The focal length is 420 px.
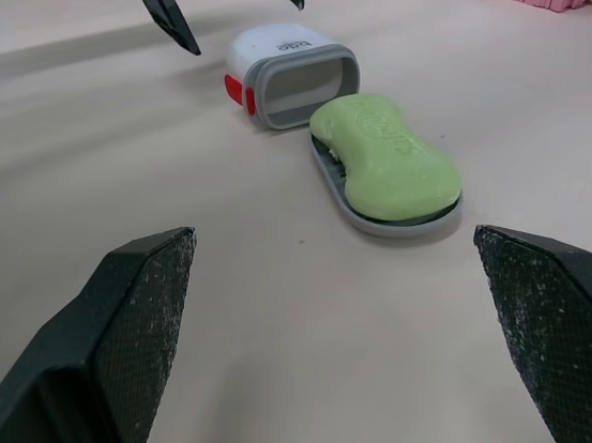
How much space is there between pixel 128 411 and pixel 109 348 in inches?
0.54

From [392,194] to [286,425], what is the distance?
0.09 m

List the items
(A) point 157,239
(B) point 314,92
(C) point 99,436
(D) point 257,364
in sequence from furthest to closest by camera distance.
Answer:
1. (B) point 314,92
2. (D) point 257,364
3. (A) point 157,239
4. (C) point 99,436

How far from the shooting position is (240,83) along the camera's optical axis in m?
0.24

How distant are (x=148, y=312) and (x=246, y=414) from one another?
0.07 metres

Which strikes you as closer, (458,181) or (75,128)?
(458,181)

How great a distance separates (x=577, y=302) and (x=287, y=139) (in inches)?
7.81

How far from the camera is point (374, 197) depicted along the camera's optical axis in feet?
0.56

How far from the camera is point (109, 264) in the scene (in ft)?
0.24

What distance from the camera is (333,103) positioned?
21.2cm

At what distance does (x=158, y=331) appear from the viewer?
0.08 m

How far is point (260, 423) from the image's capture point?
122mm

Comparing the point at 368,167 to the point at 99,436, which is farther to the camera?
the point at 368,167

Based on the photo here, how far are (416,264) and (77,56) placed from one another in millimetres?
352

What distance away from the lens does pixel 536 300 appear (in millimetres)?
78

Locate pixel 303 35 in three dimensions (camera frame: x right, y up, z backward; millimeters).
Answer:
(5, 112, -248)

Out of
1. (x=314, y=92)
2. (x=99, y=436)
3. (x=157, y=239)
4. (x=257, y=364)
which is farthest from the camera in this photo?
(x=314, y=92)

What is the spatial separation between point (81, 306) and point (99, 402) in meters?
0.01

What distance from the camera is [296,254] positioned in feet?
0.57

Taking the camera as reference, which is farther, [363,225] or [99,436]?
[363,225]

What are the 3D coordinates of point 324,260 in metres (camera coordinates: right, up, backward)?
(0.012, -0.016, -0.172)

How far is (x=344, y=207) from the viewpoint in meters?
0.19

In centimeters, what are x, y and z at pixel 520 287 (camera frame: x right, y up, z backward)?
(4.5, -1.3, -8.4)
